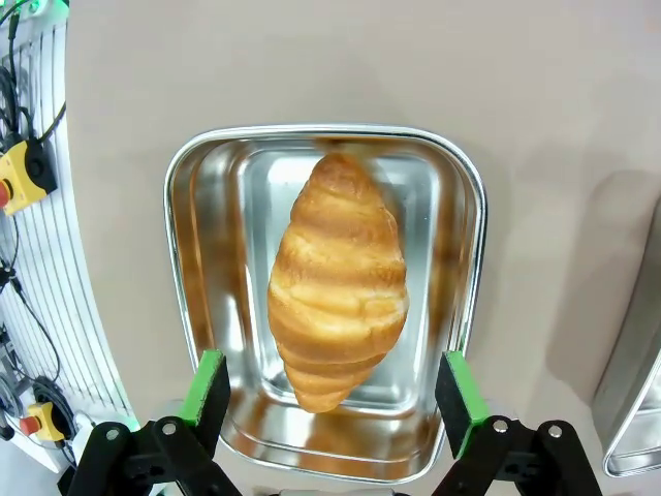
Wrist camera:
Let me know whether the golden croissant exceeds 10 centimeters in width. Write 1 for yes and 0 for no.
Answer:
0
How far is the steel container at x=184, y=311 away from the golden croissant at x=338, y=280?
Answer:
About 7.3 centimeters.
